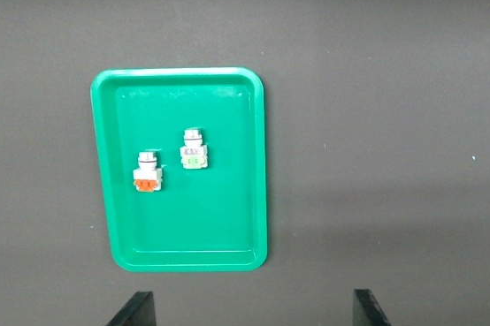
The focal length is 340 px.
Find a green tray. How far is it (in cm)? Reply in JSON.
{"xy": [202, 223], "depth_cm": 59.4}
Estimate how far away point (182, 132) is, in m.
0.559
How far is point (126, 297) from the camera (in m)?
0.629
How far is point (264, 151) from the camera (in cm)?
53.7
